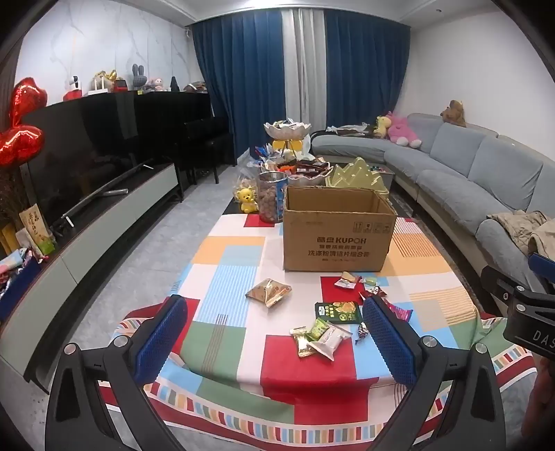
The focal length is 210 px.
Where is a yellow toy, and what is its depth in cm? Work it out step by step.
Position in the image: (245, 196)
Endpoints: (243, 188), (250, 212)
Apparent size = √((250 − 243)² + (212 − 188)²) = 25 px
True size ≈ 8.7 cm
Depth = focal length × true size ÷ apparent size = 210 × 8.7 ÷ 25 = 73.1 cm
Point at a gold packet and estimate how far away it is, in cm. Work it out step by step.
Position in the image: (269, 291)
Endpoints: (261, 282), (277, 302)
Apparent size = √((277 − 261)² + (302 − 282)²) = 26 px
True size ≈ 4.9 cm
Depth = focal length × true size ÷ apparent size = 210 × 4.9 ÷ 26 = 39.6 cm
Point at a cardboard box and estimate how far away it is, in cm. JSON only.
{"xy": [334, 229], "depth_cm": 40.1}
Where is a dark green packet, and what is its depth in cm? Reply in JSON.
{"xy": [338, 312], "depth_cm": 36.6}
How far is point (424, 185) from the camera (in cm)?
117.7
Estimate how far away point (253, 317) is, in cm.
38.2
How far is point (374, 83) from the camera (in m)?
2.13
